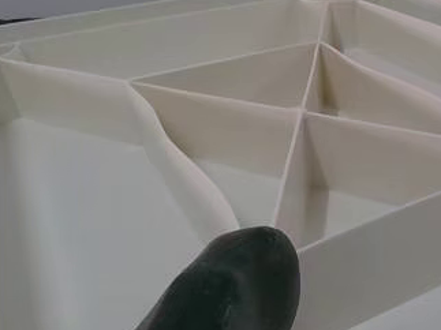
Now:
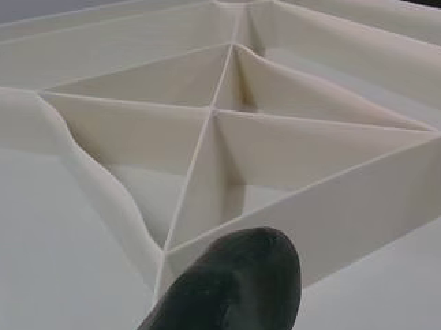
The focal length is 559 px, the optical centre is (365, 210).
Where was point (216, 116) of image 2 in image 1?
[306, 118]
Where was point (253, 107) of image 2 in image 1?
[335, 109]
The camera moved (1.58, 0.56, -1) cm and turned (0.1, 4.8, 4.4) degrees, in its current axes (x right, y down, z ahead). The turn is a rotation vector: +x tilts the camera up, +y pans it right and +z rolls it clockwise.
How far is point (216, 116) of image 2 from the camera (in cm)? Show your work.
Same point in image 1: (306, 118)
Lens distortion: small
With the camera's turn undone = (306, 118) rotated by (-0.1, -4.8, -4.4) degrees = (251, 124)
Parallax in x = 251 - 216 = 35 px
Pixels from centre = 251 - 365 = -114 px
Depth = (focal length * move right - pixels from centre * move ahead) / parallax = (559 * 1.58 - (-114) * (-1)) / 35 = (883.22 - 114) / 35 = 769.22 / 35 = 22.0 cm
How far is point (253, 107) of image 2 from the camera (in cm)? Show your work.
Same point in image 1: (335, 109)
Lens distortion: small
With the camera's turn undone = (335, 109) rotated by (-0.1, -4.8, -4.4) degrees = (280, 114)
Parallax in x = 280 - 253 = 27 px
Pixels from centre = 280 - 365 = -85 px
Depth = (focal length * move right - pixels from centre * move ahead) / parallax = (559 * 1.58 - (-85) * (-1)) / 27 = (883.22 - 85) / 27 = 798.22 / 27 = 29.6 cm
